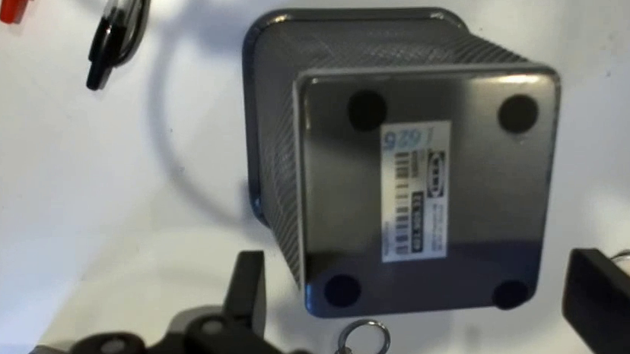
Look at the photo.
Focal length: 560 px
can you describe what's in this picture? a dark mesh holder is lying so its base with a white barcode sticker faces the camera, with a black pen, a metal ring and a bit of something red nearby, and dark gripper fingers at the bottom edge.
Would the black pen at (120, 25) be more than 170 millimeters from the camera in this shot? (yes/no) Yes
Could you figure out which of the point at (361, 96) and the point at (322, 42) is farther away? The point at (322, 42)
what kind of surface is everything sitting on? a plain white surface
